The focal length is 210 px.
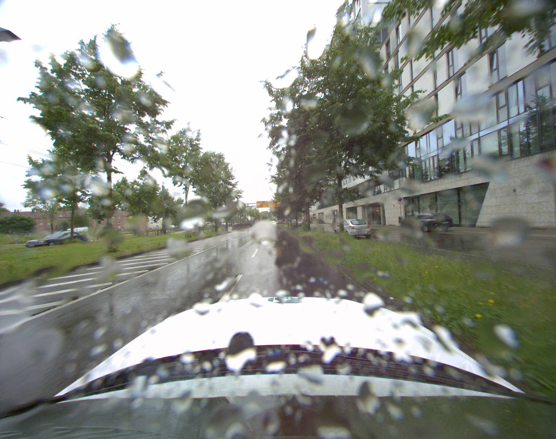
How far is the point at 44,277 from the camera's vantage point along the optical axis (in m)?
6.23

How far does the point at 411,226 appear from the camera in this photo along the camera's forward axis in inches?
726

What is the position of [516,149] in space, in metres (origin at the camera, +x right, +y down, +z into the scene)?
(16.30, -4.68, 14.44)

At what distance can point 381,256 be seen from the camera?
6150 mm

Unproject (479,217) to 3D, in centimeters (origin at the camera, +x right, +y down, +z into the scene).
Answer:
(1580, -4, 1666)

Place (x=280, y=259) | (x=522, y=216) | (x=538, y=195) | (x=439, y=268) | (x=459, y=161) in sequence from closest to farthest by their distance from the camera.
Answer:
1. (x=439, y=268)
2. (x=538, y=195)
3. (x=522, y=216)
4. (x=459, y=161)
5. (x=280, y=259)

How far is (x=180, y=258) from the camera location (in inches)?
361

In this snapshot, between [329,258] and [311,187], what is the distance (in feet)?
39.6

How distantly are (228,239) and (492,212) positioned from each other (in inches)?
839

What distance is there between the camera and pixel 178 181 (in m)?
22.2

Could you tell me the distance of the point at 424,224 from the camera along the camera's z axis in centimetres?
1699

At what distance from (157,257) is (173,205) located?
5597 cm

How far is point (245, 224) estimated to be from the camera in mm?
57783

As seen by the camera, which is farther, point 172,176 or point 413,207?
point 413,207

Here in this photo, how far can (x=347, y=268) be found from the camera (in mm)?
6098

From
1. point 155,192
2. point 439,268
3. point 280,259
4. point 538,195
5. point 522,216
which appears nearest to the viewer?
point 439,268

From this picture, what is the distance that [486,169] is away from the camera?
16002 millimetres

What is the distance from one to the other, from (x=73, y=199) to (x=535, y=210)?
3786cm

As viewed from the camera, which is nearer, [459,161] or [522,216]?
[522,216]

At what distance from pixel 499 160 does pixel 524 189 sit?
288cm

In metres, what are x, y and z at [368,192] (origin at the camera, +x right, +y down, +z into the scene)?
(15.09, -4.44, 36.17)

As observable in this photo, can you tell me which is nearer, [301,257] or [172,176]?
[301,257]

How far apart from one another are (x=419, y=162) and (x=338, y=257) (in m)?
5.61
